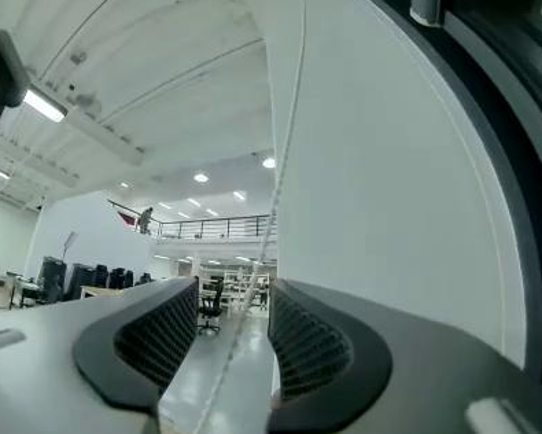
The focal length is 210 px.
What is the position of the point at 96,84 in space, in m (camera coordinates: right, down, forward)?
(-1.357, -1.018, 1.057)

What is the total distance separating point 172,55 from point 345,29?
1307 millimetres

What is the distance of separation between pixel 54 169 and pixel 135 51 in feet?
9.065

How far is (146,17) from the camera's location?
70.2cm

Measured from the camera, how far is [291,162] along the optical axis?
8.98 inches

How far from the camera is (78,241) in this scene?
10.747 ft

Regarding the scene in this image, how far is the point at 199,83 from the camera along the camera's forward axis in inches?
48.60

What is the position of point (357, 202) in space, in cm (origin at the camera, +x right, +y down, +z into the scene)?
(8.1, -1.2, 19.2)

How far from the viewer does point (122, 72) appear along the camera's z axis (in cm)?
102.0

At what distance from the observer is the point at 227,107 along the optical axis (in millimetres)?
1492

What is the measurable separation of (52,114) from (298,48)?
184.7 centimetres

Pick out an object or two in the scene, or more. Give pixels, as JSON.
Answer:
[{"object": "chain", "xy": [253, 282]}]

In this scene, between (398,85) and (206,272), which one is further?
(206,272)

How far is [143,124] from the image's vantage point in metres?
1.579

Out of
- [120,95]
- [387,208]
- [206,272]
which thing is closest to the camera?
[387,208]

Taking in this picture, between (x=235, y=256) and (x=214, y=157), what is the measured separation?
3350 millimetres

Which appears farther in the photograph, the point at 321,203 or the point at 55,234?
the point at 55,234

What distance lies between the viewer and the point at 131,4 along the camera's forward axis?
0.602m
